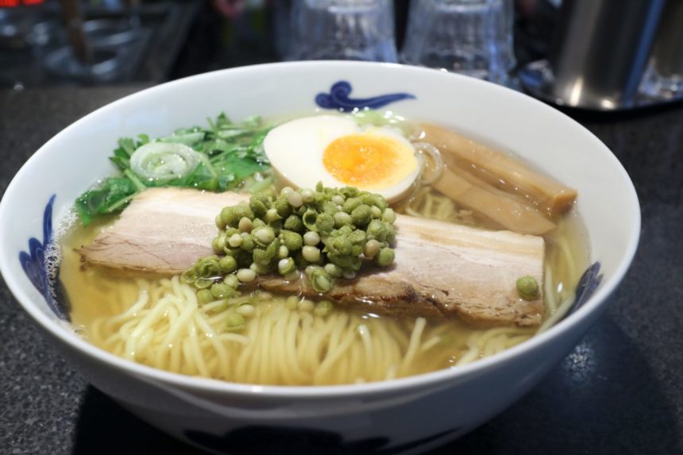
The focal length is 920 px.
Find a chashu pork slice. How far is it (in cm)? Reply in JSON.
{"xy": [393, 290], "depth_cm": 27.1}
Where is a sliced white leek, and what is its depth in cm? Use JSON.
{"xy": [163, 161], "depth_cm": 32.1}
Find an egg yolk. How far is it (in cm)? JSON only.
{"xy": [360, 159], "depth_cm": 32.8}
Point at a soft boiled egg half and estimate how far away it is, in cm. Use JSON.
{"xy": [342, 155], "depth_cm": 32.9}
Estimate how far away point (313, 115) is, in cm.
34.1
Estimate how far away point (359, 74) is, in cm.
33.1
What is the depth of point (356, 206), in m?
0.267
